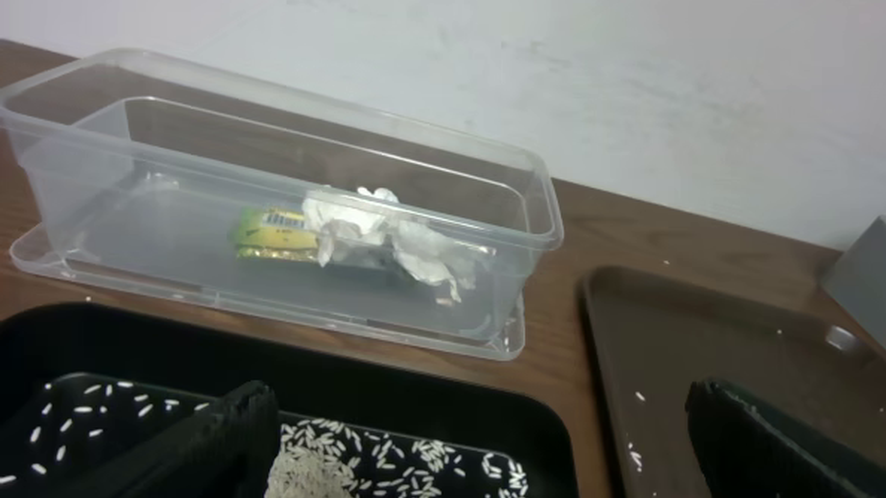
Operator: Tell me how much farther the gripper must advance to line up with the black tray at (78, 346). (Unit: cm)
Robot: around 11.9 centimeters
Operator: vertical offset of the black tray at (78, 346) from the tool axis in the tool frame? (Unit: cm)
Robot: 8.4 centimeters down
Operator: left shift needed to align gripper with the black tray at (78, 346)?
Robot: yes
